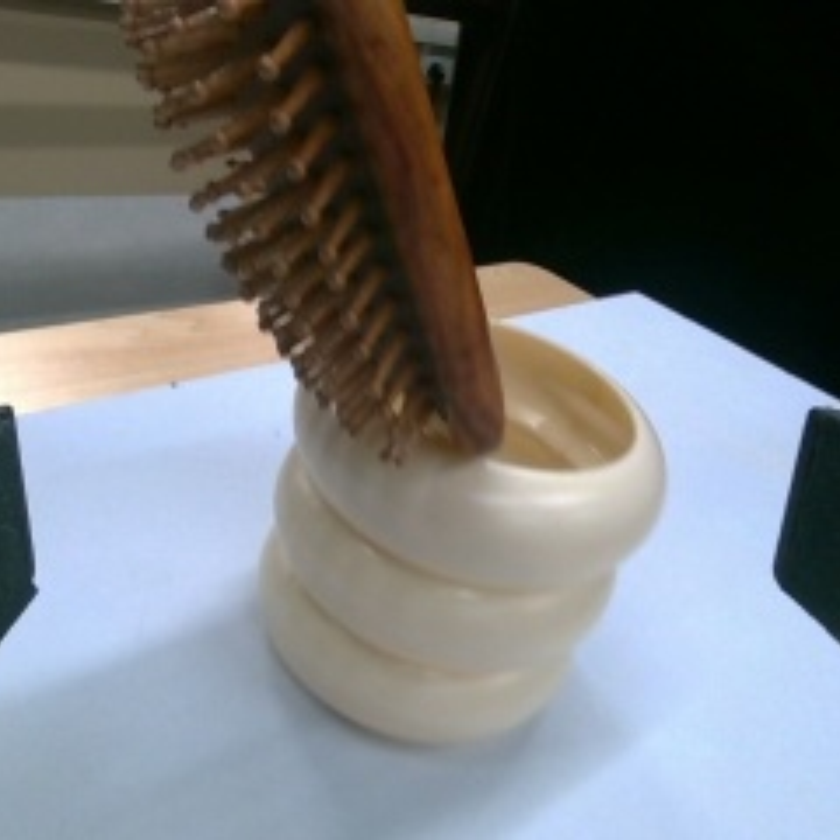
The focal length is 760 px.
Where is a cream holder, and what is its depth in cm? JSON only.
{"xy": [442, 558], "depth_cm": 17.8}
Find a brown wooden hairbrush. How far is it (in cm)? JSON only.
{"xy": [334, 225], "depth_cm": 12.1}
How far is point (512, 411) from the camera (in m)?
0.240
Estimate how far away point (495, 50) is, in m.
1.319
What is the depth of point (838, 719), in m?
0.261
